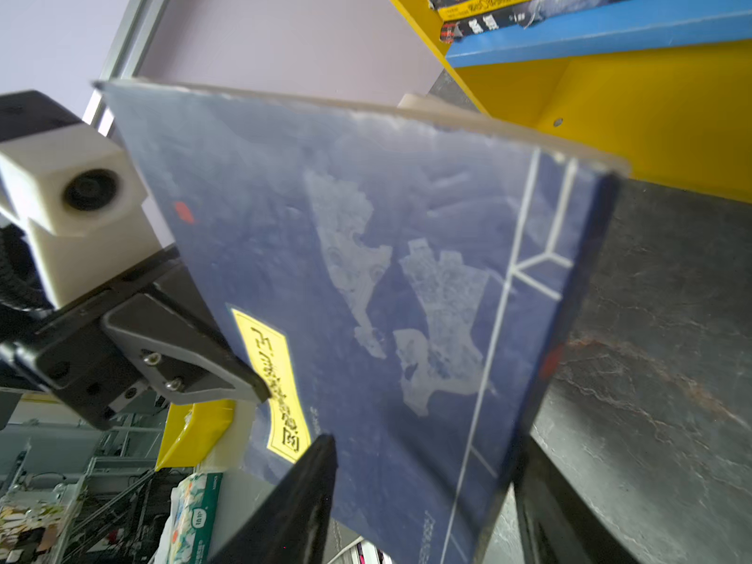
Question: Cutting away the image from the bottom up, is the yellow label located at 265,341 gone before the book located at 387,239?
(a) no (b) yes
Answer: b

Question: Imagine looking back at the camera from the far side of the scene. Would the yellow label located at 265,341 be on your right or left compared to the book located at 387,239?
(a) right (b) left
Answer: a

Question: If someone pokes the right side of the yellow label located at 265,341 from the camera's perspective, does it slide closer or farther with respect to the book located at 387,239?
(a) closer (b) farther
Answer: b

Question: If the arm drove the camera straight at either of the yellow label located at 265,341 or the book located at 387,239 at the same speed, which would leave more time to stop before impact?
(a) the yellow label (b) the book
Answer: a

